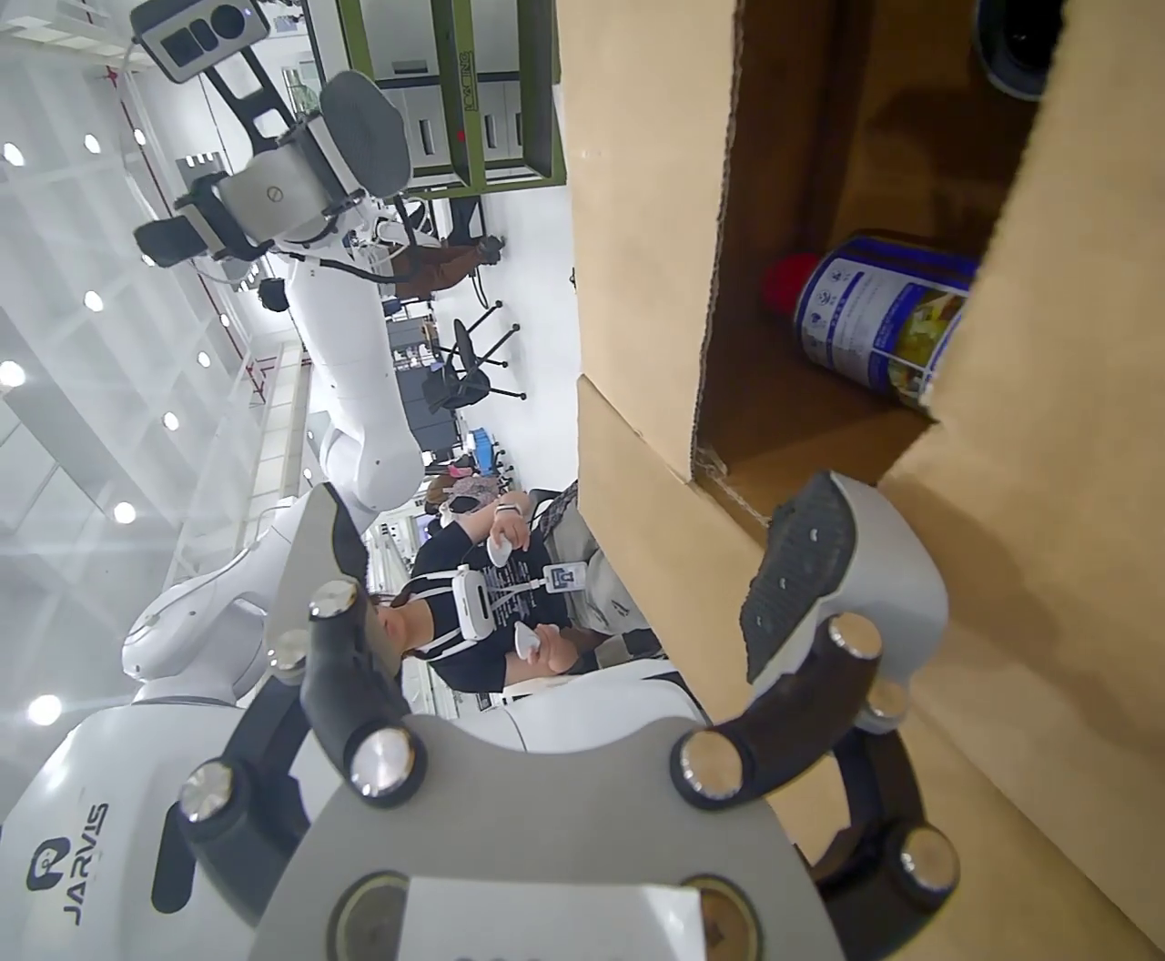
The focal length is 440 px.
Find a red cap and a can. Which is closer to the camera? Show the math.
Red cap: at (786, 278), depth: about 23.0 cm
Can: at (879, 308), depth: about 17.1 cm
Depths: 17.1 < 23.0
Closer: can
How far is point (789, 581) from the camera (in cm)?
8.5
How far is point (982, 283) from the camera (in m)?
0.066
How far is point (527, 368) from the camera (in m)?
3.081
